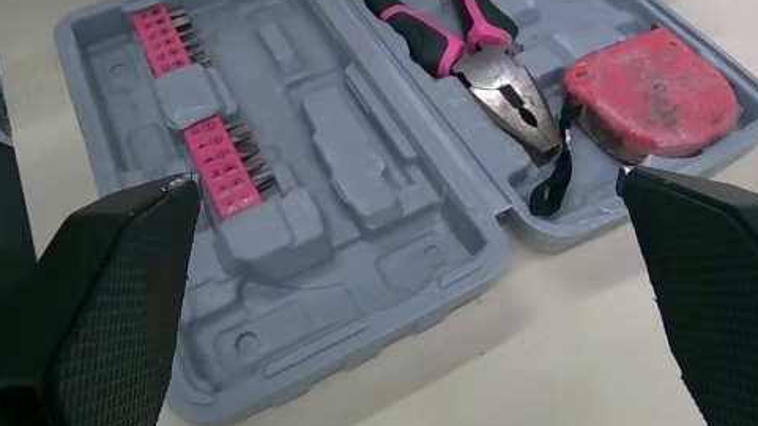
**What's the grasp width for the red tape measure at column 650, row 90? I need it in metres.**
0.059 m.

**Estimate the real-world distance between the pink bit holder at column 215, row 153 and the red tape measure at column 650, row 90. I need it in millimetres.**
173 mm.

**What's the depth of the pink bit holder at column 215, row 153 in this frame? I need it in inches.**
9.5 in.

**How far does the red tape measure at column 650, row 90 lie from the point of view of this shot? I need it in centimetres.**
24.4 cm.

